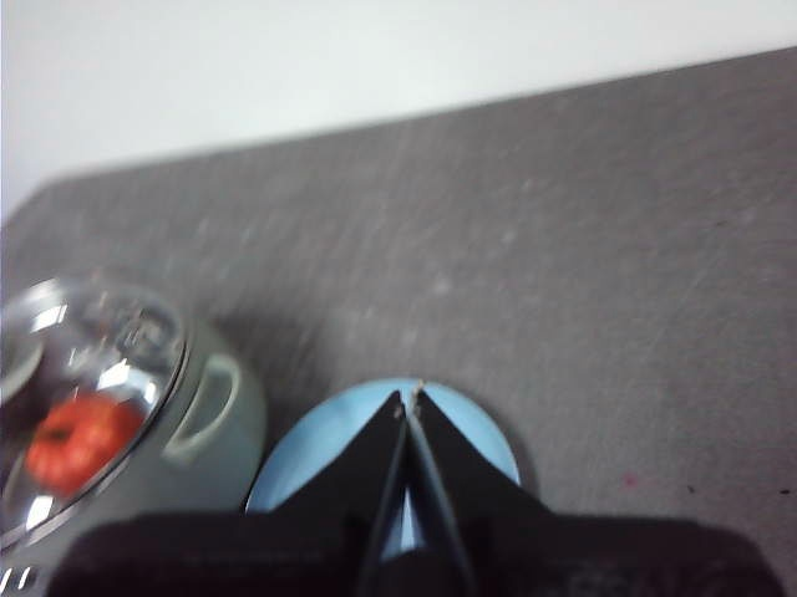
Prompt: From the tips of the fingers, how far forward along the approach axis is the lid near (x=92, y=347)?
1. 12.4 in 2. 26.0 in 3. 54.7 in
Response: 1.

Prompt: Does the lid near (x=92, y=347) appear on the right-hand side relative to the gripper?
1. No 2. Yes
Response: 1.

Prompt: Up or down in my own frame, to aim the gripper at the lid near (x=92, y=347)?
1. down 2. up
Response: 1.

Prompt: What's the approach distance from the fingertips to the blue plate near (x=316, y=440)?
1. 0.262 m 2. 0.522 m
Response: 1.

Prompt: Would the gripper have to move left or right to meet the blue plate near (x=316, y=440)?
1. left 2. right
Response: 1.

